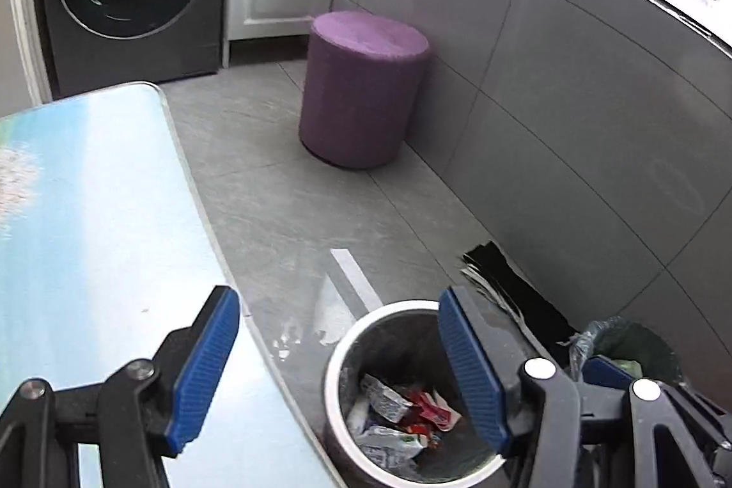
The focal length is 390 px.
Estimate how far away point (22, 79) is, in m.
0.885
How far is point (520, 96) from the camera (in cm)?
78.9
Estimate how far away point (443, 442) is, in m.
0.467
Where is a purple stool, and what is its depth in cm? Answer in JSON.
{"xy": [364, 62], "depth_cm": 84.5}
